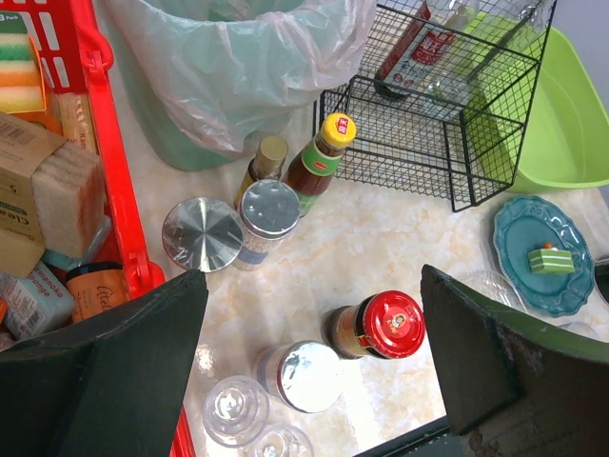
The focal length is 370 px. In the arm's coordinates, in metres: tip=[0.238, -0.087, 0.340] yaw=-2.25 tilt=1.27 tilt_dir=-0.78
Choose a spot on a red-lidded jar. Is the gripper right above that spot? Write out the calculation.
Red-lidded jar: at (383, 327)
Spot straight below the gripper: (232, 345)
Error right in the image ≈ 0.130 m
Error up in the image ≈ 0.009 m
Image right, in the arm's axes = (cos(yaw), sin(yaw)) = (cos(-2.25), sin(-2.25)) = (-0.628, -0.778)
Image up, in the arm's axes = (-sin(yaw), cos(yaw)) = (0.778, -0.628)
Move = error right · image right + error up · image up = 0.130 · (-0.628, -0.778) + 0.009 · (0.778, -0.628) = (-0.075, -0.107) m
Goal = tip + move = (0.238, -0.087) + (-0.075, -0.107) = (0.163, -0.194) m
Length of the move = √((-0.075)² + (-0.107)²) = 0.131 m
Lined up (within 0.02 m)? 0.131 ≥ 0.02, so no
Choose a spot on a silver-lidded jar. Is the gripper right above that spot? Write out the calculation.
Silver-lidded jar: at (301, 373)
Spot straight below the gripper: (232, 345)
Error right in the image ≈ 0.045 m
Error up in the image ≈ -0.033 m
Image right, in the arm's axes = (cos(yaw), sin(yaw)) = (cos(-2.25), sin(-2.25)) = (-0.628, -0.778)
Image up, in the arm's axes = (-sin(yaw), cos(yaw)) = (0.778, -0.628)
Move = error right · image right + error up · image up = 0.045 · (-0.628, -0.778) + (-0.033) · (0.778, -0.628) = (-0.054, -0.014) m
Goal = tip + move = (0.238, -0.087) + (-0.054, -0.014) = (0.184, -0.101) m
Length of the move = √((-0.054)² + (-0.014)²) = 0.056 m
Lined up (within 0.02 m)? 0.056 ≥ 0.02, so no
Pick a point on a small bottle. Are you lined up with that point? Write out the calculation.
Small bottle: at (314, 167)
Spot straight below the gripper: (232, 345)
Error right in the image ≈ 0.059 m
Error up in the image ≈ 0.171 m
Image right, in the arm's axes = (cos(yaw), sin(yaw)) = (cos(-2.25), sin(-2.25)) = (-0.628, -0.778)
Image up, in the arm's axes = (-sin(yaw), cos(yaw)) = (0.778, -0.628)
Move = error right · image right + error up · image up = 0.059 · (-0.628, -0.778) + 0.171 · (0.778, -0.628) = (0.096, -0.153) m
Goal = tip + move = (0.238, -0.087) + (0.096, -0.153) = (0.334, -0.240) m
Length of the move = √(0.096² + (-0.153)²) = 0.181 m
Lined up (within 0.02 m)? 0.181 ≥ 0.02, so no
